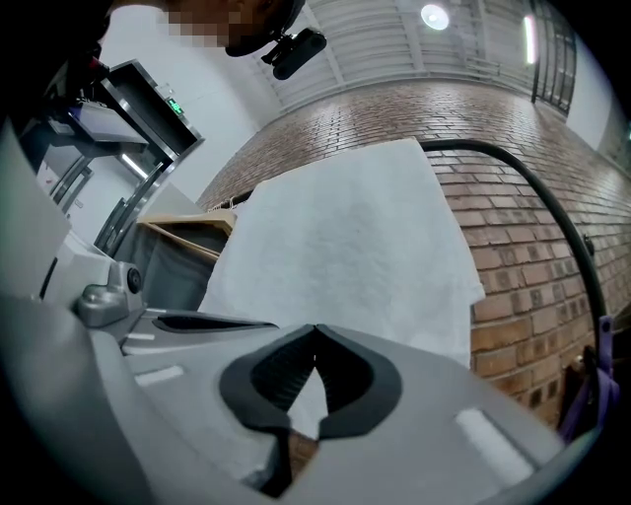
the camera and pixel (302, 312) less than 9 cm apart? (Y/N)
N.

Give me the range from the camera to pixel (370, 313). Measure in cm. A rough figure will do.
13 cm.

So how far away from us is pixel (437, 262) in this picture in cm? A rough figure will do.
12 cm.

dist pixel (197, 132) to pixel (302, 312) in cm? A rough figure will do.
299 cm.

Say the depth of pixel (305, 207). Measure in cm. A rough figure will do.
24 cm.

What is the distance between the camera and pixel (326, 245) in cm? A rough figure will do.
19 cm.

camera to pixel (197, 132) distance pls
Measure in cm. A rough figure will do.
157 cm.

